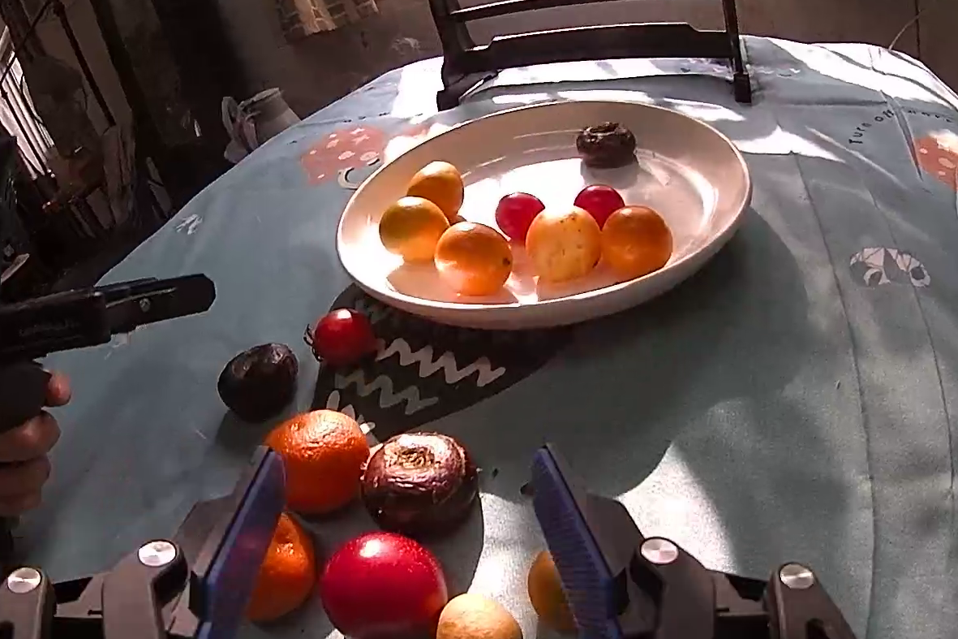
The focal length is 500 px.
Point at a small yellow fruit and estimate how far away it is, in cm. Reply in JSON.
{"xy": [479, 636], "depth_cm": 11.8}
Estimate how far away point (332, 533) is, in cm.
18.5
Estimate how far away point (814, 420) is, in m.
0.143
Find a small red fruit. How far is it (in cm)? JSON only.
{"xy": [343, 336], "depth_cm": 25.0}
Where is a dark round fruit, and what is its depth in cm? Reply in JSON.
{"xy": [418, 482], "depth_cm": 16.5}
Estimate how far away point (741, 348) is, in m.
0.181
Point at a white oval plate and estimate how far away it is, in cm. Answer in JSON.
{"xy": [702, 156], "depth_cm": 27.1}
